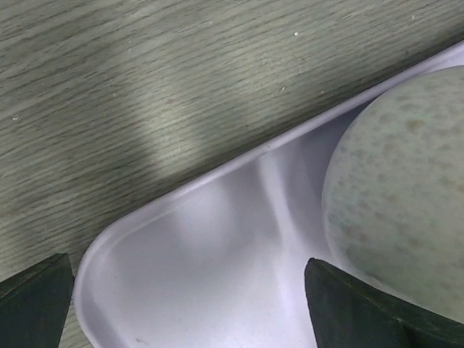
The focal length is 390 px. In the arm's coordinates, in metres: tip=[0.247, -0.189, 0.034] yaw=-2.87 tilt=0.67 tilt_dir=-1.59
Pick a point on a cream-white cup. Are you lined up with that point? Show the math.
Cream-white cup: at (419, 188)
Spot straight below the gripper: (177, 248)
Offset right in the picture ≈ 0.055 m
Offset up in the picture ≈ 0.036 m
Picture right, in the arm's axes = (cos(yaw), sin(yaw)) = (cos(-2.87), sin(-2.87)) = (-0.963, -0.268)
Picture up, in the arm's axes = (-sin(yaw), cos(yaw)) = (0.268, -0.963)
Move = offset right × picture right + offset up × picture up = 0.055 × (-0.963, -0.268) + 0.036 × (0.268, -0.963) = (-0.043, -0.049) m
New position = tip + move = (0.247, -0.189) + (-0.043, -0.049) = (0.204, -0.238) m
Length of the move = √((-0.043)² + (-0.049)²) = 0.065 m
Lined up (within 0.02 m)? 0.065 ≥ 0.02, so no
